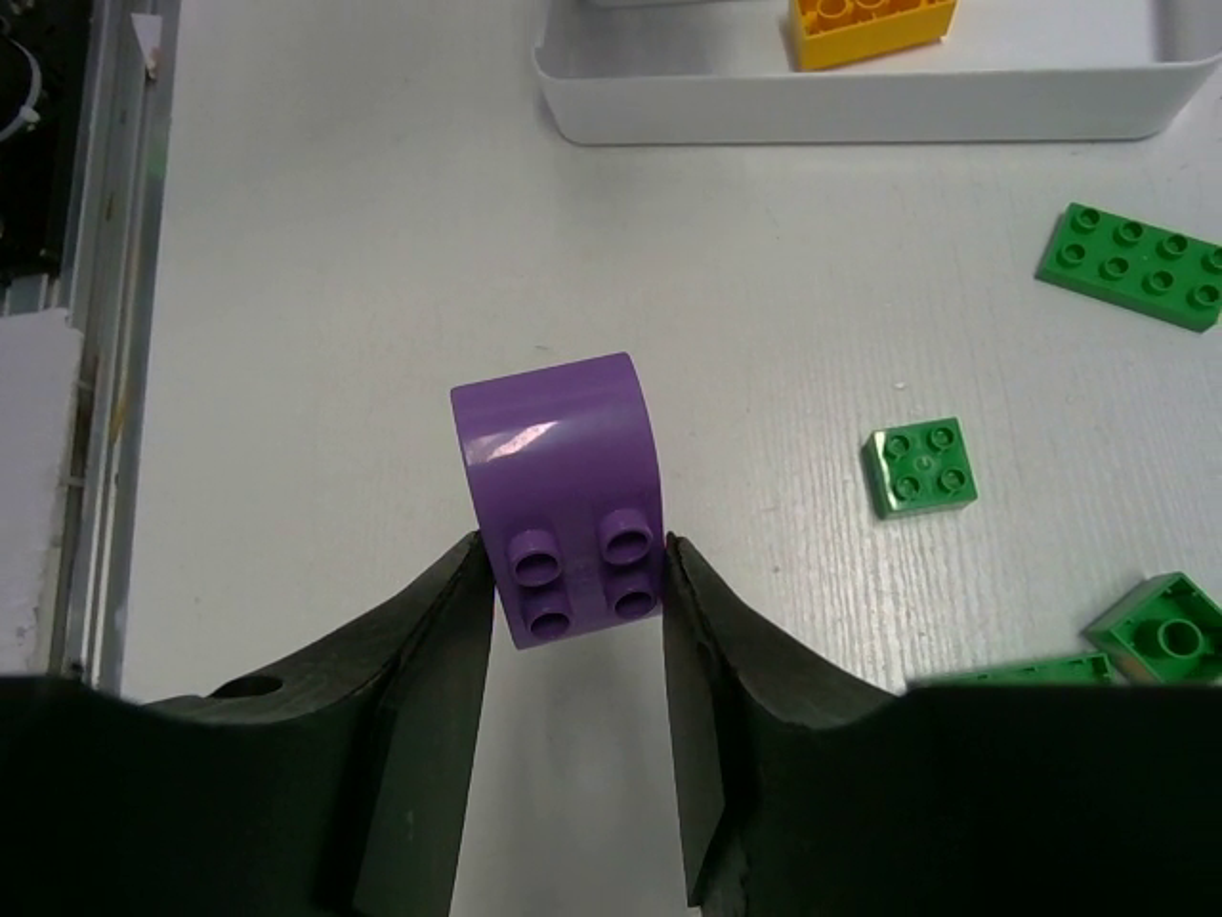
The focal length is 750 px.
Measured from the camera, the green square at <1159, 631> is 24.6 centimeters away.
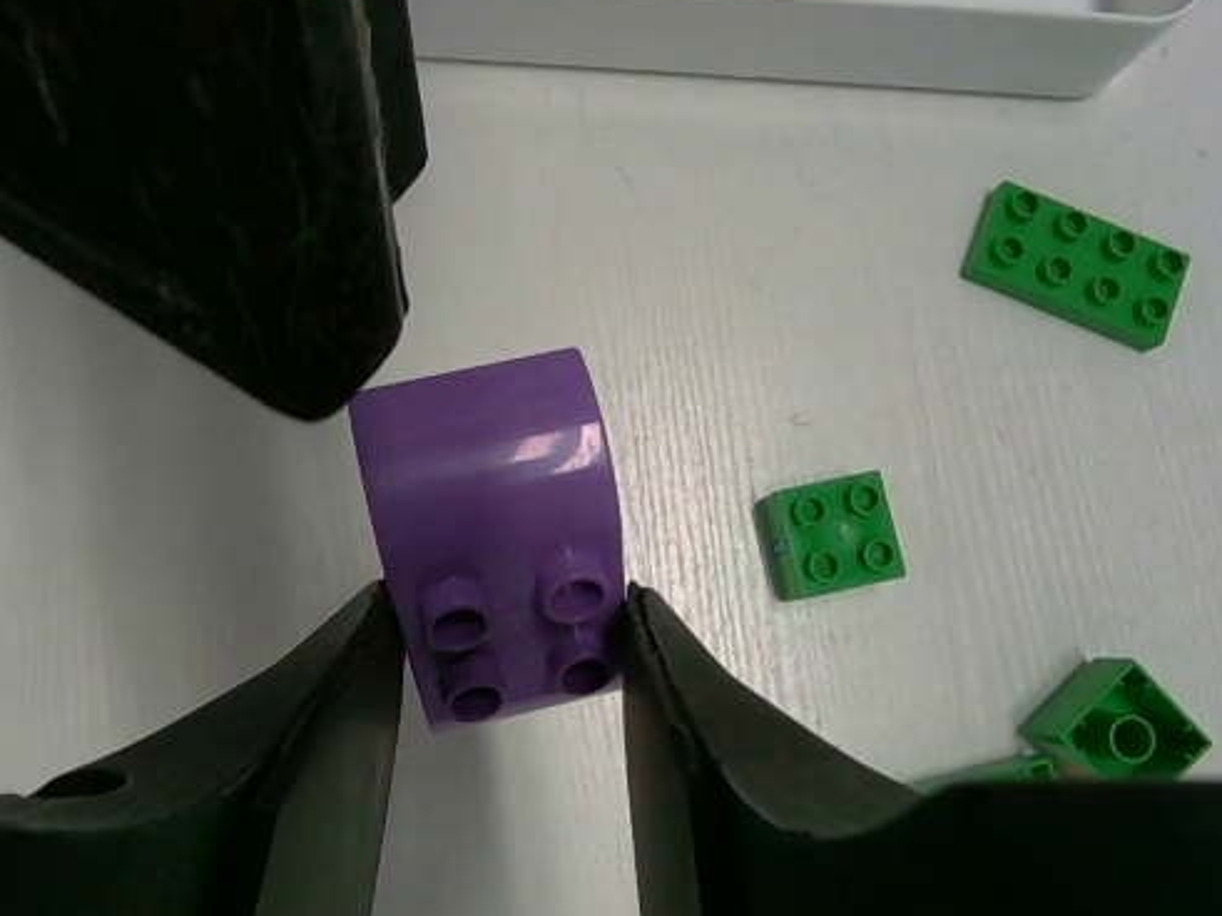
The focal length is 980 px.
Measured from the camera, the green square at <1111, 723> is 26.9 centimeters away.
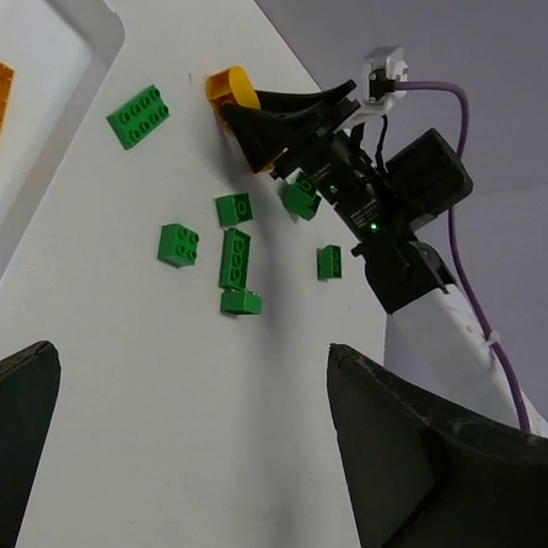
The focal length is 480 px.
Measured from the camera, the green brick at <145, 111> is 42.7 centimeters away.
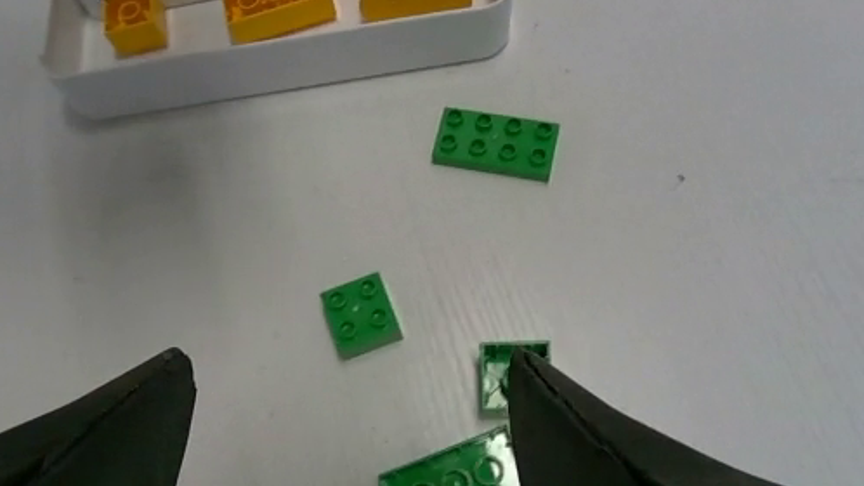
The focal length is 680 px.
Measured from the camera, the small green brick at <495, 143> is 36.3 centimeters away.
